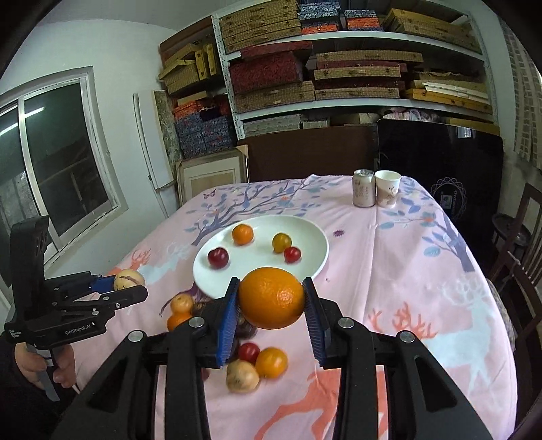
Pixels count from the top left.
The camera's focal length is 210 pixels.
- I'd like to know how much farther the surface at (152, 105) is than the surface at (123, 331) from where the camera is. (Unit: centimeters) Round it. Leave out the unit.
= 95
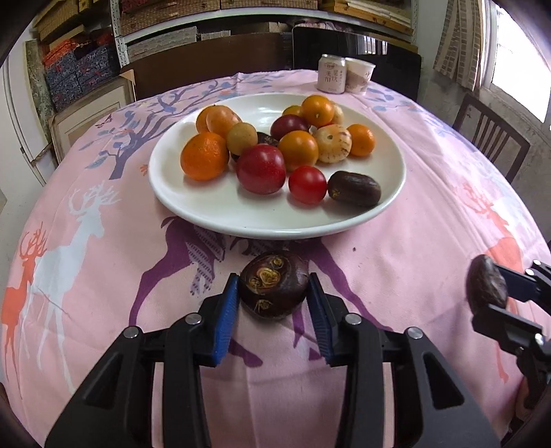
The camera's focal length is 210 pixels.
- I'd like to know how much farther the surface at (250, 116) is than the surface at (413, 184) from where the camera is. (Unit: centimeters) Round it. Leave out the unit.
= 7
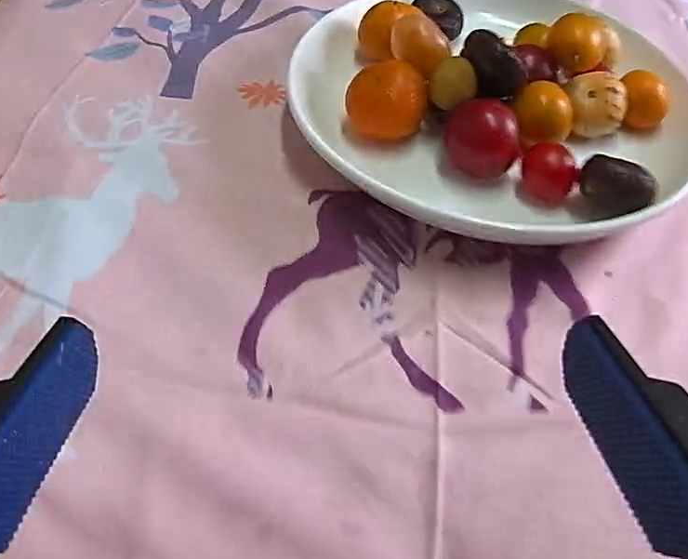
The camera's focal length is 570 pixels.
- I'd like to know how much farther the surface at (218, 168) is than the surface at (567, 400) from where the camera is. (Unit: centimeters) Round it. Leave out the unit.
= 9
